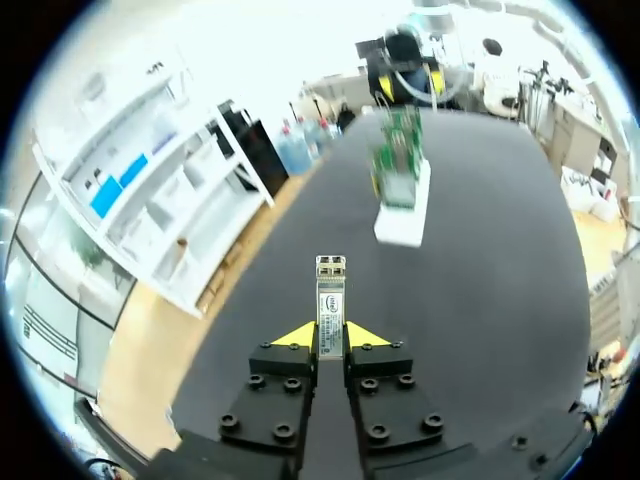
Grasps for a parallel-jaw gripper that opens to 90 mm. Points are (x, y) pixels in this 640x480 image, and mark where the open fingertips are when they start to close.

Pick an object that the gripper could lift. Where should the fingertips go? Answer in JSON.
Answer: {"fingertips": [[364, 161], [422, 163]]}

